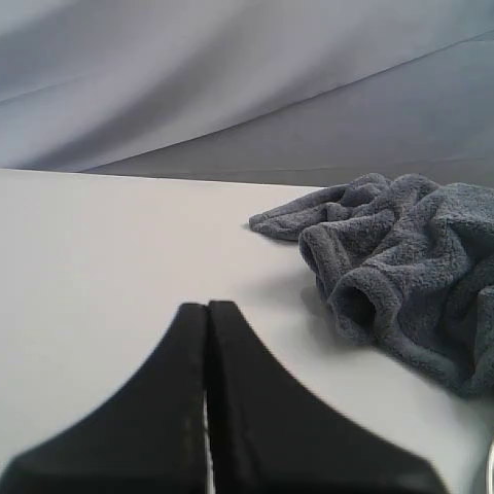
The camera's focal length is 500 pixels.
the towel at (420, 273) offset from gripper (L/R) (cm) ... right 14.8
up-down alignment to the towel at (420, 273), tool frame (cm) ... down 8.3
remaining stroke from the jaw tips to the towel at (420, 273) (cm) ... 21.5
